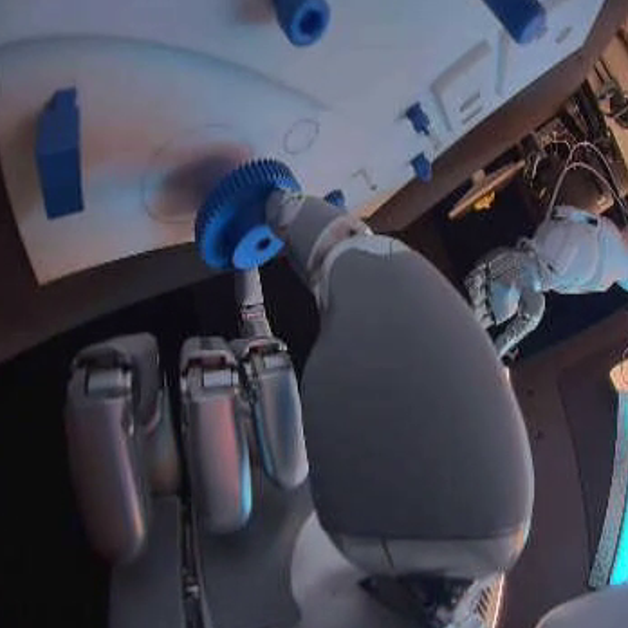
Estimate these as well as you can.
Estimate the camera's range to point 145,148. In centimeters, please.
7.7 cm
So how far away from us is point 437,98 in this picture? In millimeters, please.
153 mm
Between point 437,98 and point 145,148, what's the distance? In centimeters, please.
20.5 cm
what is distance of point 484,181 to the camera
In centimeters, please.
124.6 cm
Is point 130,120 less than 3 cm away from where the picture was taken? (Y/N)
N
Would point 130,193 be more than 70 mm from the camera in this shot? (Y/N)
Y
